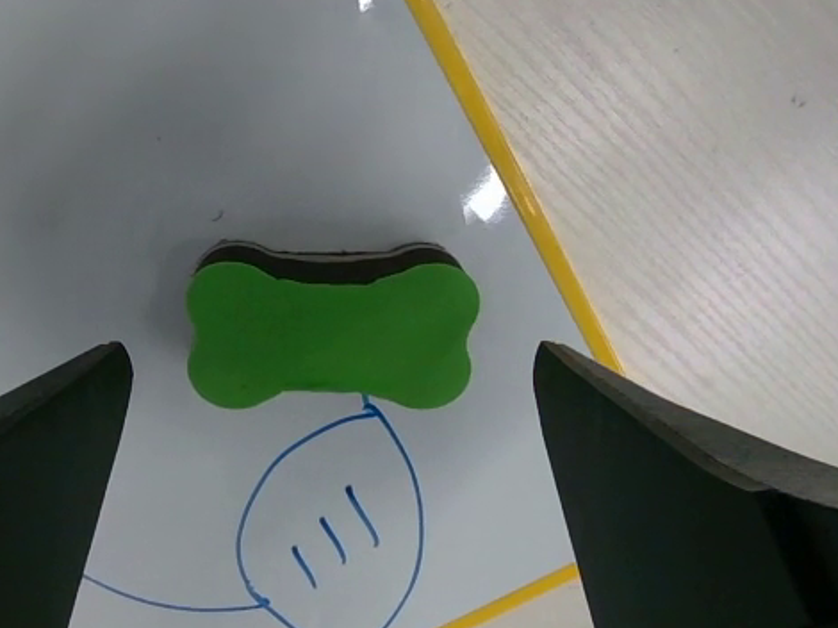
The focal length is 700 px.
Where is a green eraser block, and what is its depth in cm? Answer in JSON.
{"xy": [343, 323], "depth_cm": 17.7}
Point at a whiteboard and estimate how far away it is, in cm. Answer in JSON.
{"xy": [66, 61], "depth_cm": 16.6}
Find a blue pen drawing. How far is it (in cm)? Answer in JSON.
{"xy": [336, 552], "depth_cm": 22.4}
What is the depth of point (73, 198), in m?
0.178
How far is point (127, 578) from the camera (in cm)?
22.4
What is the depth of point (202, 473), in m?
0.210
